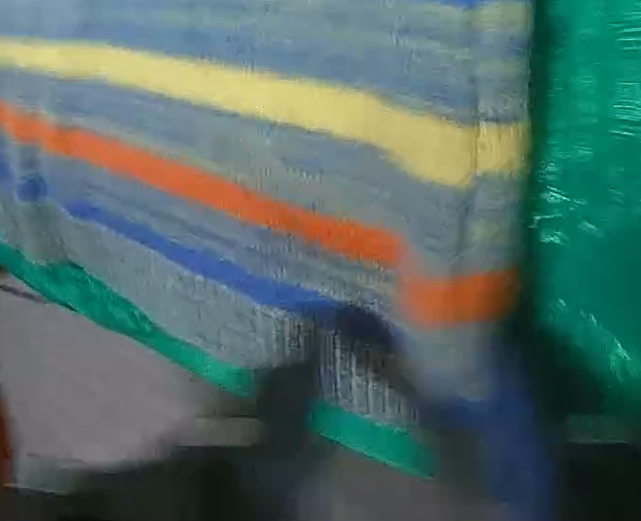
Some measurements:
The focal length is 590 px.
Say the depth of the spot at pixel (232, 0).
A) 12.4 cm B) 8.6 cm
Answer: A
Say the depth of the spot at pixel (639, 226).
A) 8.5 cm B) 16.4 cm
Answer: A
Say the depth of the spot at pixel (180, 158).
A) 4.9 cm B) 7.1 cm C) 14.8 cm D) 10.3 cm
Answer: C
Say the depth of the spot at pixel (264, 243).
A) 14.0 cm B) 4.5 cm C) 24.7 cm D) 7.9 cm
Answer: A
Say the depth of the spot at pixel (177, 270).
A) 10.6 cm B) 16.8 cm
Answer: B
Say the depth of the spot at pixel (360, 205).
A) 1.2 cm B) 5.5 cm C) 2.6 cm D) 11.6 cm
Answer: D
